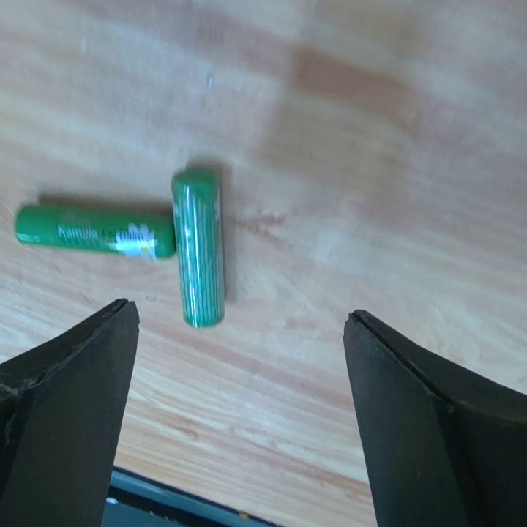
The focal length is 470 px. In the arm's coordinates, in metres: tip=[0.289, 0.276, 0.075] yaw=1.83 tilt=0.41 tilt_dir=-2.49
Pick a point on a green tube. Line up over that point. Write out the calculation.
Green tube: pixel (134, 235)
Where the gripper would land: (262, 236)
Offset right in the picture ~ -0.050 m
Offset up in the picture ~ 0.005 m
Picture right, in the arm's axes = (cos(yaw), sin(yaw)) = (cos(1.83), sin(1.83)) = (-0.256, 0.967)
Picture up, in the arm's axes = (-sin(yaw), cos(yaw)) = (-0.967, -0.256)
Move = offset right * picture right + offset up * picture up = -0.050 * (-0.256, 0.967) + 0.005 * (-0.967, -0.256) = (0.008, -0.050) m
Target = tip + move = (0.289, 0.276) + (0.008, -0.050) = (0.297, 0.226) m
Length of the move = sqrt(0.008**2 + (-0.050)**2) = 0.051 m
Lined up before the move (within 0.02 m)? 0.051 >= 0.02, so no
